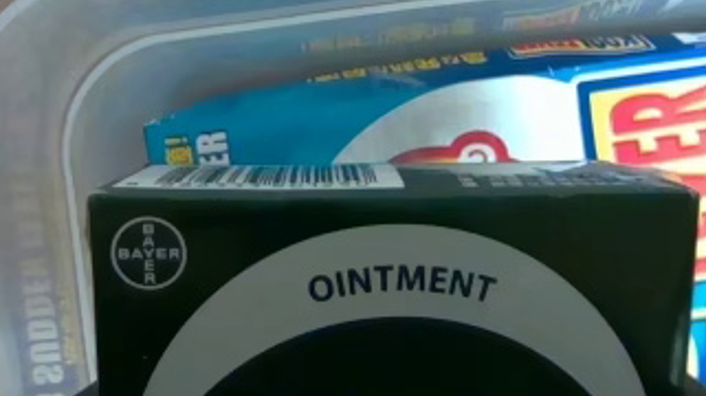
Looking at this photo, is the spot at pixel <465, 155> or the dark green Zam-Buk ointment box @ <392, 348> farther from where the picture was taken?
spot at pixel <465, 155>
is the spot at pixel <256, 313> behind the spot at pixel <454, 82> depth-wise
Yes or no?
No
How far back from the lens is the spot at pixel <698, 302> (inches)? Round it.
6
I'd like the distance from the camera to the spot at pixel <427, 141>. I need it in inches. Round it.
6
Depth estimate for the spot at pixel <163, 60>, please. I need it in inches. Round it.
7
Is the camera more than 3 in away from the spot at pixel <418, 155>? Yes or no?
Yes
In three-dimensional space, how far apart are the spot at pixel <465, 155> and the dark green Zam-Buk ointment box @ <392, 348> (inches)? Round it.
4
